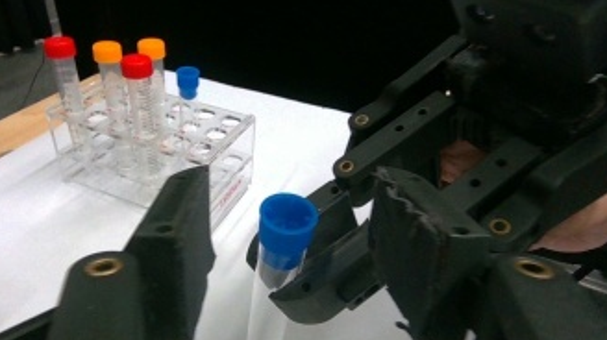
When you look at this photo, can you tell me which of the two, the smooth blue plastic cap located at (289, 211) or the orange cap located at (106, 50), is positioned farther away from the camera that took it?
The orange cap
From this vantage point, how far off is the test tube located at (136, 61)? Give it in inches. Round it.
11 in
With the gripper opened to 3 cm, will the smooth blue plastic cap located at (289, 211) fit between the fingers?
Yes
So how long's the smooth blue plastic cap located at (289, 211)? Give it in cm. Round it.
2 cm
